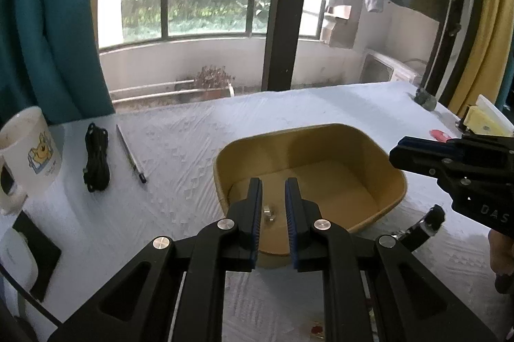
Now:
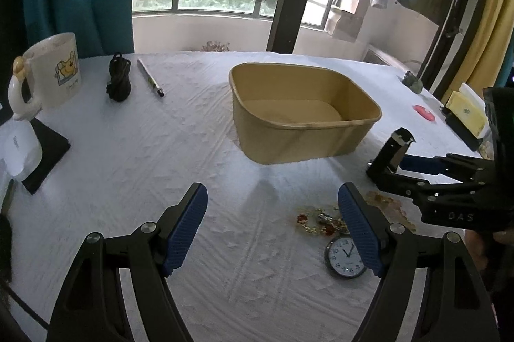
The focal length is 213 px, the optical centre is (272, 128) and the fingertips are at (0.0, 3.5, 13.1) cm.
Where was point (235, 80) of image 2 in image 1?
[219, 174]
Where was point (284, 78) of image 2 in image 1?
[283, 147]
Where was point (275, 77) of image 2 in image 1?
[272, 147]
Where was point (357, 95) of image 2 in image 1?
[374, 155]
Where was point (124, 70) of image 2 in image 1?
[100, 150]
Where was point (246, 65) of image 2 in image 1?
[234, 143]
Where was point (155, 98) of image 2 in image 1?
[137, 185]
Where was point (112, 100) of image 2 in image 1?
[93, 190]
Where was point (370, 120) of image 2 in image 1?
[393, 202]
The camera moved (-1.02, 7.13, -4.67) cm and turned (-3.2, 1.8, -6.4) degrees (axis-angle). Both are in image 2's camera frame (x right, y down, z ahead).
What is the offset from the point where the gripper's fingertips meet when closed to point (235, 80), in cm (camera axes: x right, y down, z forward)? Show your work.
Same point in image 1: (219, 174)
Lens distortion: small
With the camera's turn undone = (219, 174) rotated by (3.2, -1.8, 6.4) degrees = (208, 156)
Parallax in y = 156 - 80 = 76 px
Pixels from centre = 156 - 128 = 28 px
Depth = (focal length * move down - pixels from centre * move ahead) / parallax = (213 * 7.13 - 28 * (-4.67)) / 76 = (1518.69 - (-130.76)) / 76 = 1649.45 / 76 = 21.7 cm
Right of the camera ≈ -3.9 cm
Down from the camera ≈ -5.0 cm
Offset = (right, down, depth) - fingertips = (-3.9, -5.0, 21.7) - (0.0, 3.5, 13.1) = (-3.9, -8.5, 8.6) cm
Between the fingers? no
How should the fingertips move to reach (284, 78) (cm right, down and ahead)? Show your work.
Same point in image 1: (283, 147)
Lens distortion: small
With the camera's turn undone = (283, 147) rotated by (3.2, -1.8, 6.4) degrees = (275, 136)
Parallax in y = 136 - 78 = 58 px
Pixels from centre = 136 - 128 = 8 px
Depth = (focal length * move down - pixels from centre * move ahead) / parallax = (213 * 7.13 - 8 * (-4.67)) / 58 = (1518.69 - (-37.36)) / 58 = 1556.05 / 58 = 26.8 cm
Right of the camera = (x - centre x) * depth / focal length = (284 - 272) * 26.8 / 213 = 1.5 cm
Down from the camera = (y - centre y) * depth / focal length = (78 - 128) * 26.8 / 213 = -6.3 cm
Offset = (right, down, depth) - fingertips = (1.5, -6.3, 26.8) - (0.0, 3.5, 13.1) = (1.5, -9.8, 13.7) cm
Between the fingers? no
